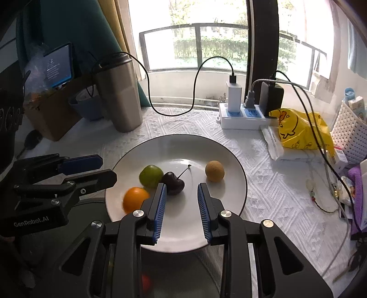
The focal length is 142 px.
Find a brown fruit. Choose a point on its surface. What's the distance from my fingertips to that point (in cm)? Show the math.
Where the fingertips would meet: pixel (182, 189), depth ≈ 12.9 cm
Brown fruit: pixel (214, 171), depth ≈ 17.6 cm
Forward = object depth - fingertip depth = 17.6 - 12.9 = 4.7 cm
Right of the fingertips ≈ 4.1 cm
Down from the fingertips ≈ -1.0 cm
Straight-line distance = sqrt(forward^2 + right^2 + down^2) = sqrt(4.7^2 + 4.1^2 + (-1.0)^2) = 6.3 cm
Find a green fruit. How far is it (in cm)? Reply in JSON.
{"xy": [150, 176], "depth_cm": 17.0}
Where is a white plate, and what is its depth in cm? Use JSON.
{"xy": [230, 160], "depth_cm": 18.5}
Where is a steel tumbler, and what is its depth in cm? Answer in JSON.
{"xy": [119, 96], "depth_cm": 24.1}
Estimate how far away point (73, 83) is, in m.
0.321
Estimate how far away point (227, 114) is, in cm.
26.9
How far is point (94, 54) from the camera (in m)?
0.350
